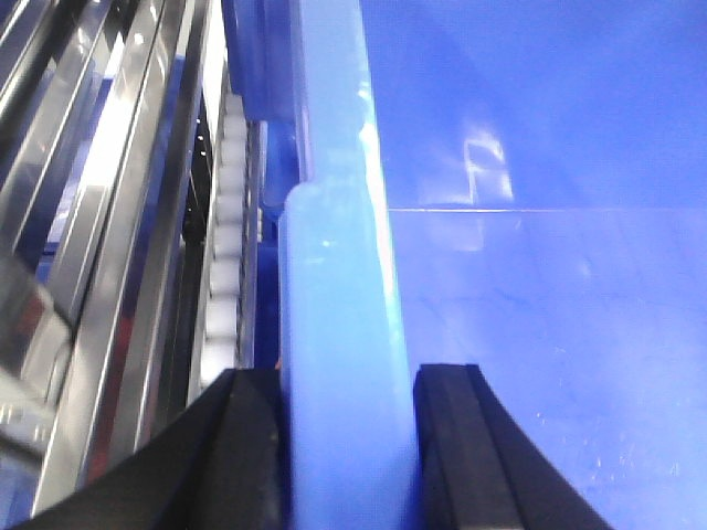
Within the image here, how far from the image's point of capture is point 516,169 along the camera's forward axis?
0.313 meters

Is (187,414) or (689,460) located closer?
(187,414)

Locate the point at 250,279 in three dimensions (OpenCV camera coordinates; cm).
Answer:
(-6.6, 3.1, 42.0)

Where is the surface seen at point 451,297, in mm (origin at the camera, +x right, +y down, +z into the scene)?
(63, 32, 301)

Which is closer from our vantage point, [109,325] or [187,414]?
[187,414]

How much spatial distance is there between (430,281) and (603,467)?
0.124 metres

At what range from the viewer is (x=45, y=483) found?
0.306 metres

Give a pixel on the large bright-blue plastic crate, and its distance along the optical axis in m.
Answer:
(552, 353), 0.293 m

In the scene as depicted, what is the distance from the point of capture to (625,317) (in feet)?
1.014

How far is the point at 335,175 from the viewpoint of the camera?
4.33 inches

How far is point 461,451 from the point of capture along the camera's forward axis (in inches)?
3.13

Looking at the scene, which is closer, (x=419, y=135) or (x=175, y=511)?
(x=175, y=511)

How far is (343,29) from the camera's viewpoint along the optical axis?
13.8 centimetres

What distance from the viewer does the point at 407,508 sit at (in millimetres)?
83

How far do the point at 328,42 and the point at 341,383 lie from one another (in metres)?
0.084

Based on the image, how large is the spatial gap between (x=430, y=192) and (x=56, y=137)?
309 mm

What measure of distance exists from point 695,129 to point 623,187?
0.082m

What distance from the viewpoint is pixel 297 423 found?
0.086 metres
